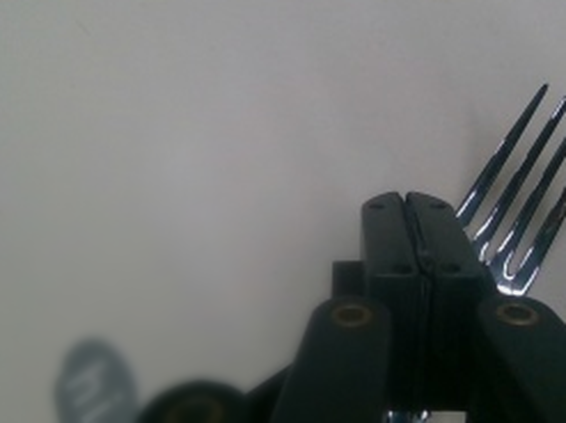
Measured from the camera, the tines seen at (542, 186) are 12.1 cm away.
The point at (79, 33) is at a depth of 15.6 cm.
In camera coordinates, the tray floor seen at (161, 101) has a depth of 14.6 cm.
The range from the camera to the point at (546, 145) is 12.4 cm.
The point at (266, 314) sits 12.5 cm from the camera.
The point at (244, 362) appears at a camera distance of 12.3 cm.
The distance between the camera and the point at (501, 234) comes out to 12.0 cm.
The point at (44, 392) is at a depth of 12.8 cm.
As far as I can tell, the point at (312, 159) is 13.4 cm from the camera.
